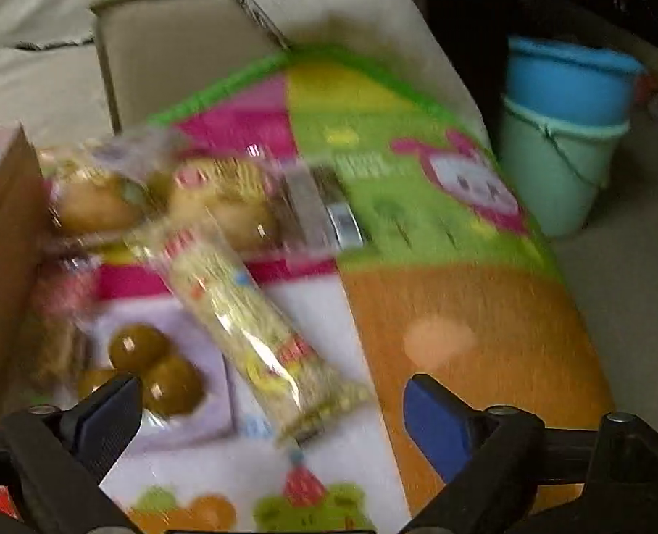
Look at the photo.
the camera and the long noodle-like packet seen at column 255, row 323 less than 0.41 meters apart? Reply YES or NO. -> YES
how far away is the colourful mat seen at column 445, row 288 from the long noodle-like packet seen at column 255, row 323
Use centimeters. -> The distance is about 10.3 centimeters.
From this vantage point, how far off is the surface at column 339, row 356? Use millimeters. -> Its depth is about 229 millimeters.
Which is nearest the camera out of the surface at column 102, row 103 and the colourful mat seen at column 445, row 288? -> Should be the colourful mat seen at column 445, row 288.
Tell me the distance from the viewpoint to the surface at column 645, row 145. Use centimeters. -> Roughly 155.6 centimeters from the viewpoint.
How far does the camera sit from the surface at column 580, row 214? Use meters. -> About 1.133 meters.
